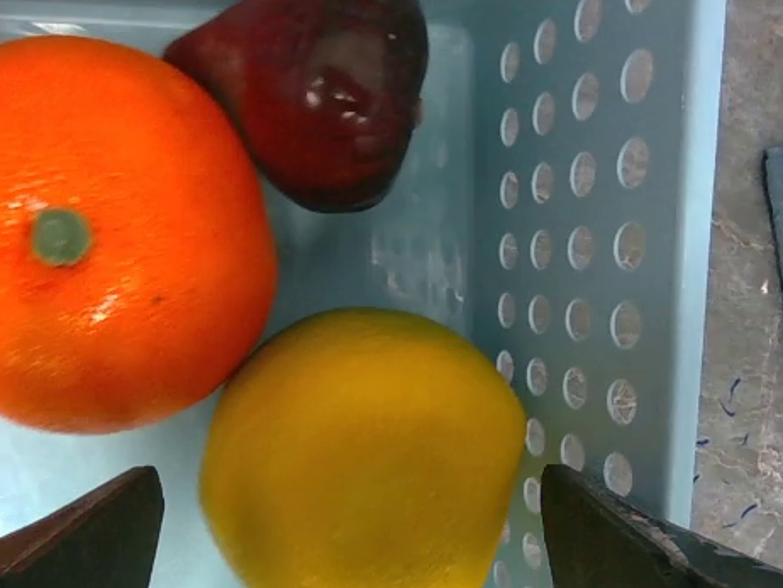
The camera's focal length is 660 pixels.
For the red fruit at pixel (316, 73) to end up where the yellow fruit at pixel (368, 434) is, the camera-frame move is 0.010 m to the right, 0.067 m down and 0.005 m forward.
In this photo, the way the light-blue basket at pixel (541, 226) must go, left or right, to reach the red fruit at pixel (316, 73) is left.
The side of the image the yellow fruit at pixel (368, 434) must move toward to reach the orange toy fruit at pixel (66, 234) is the left.
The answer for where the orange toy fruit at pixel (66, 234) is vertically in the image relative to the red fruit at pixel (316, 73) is down.
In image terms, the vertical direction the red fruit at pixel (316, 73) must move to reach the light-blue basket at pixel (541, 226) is down.
